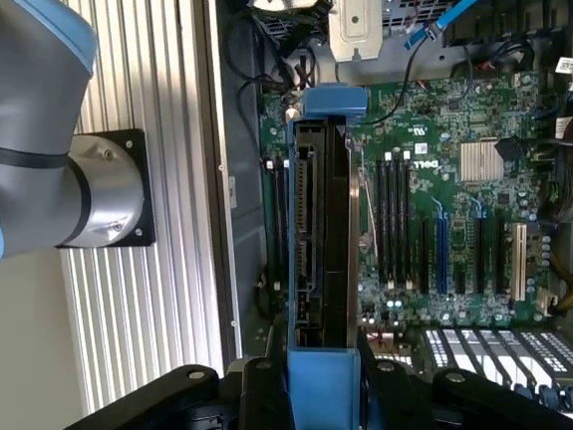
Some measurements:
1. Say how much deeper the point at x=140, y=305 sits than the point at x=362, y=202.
3.9 inches.
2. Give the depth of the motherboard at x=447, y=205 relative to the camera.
17.6 inches.
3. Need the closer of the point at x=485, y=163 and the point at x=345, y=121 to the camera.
The point at x=345, y=121.
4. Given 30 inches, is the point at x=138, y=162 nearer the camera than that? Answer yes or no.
Yes.
